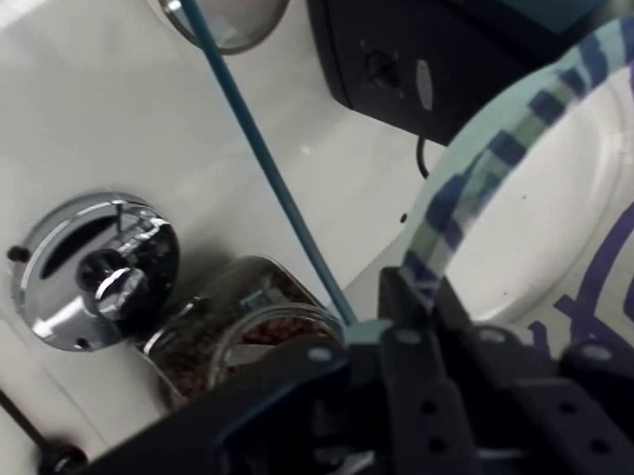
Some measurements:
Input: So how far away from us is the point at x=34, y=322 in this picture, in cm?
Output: 44.4 centimetres
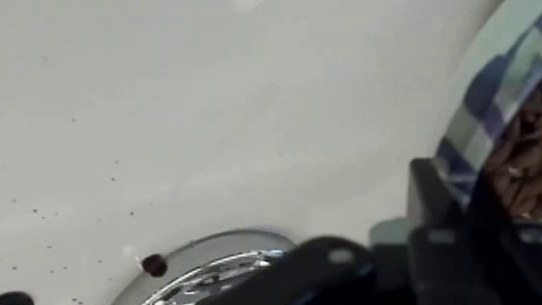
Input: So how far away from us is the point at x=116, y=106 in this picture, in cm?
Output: 29.2 centimetres
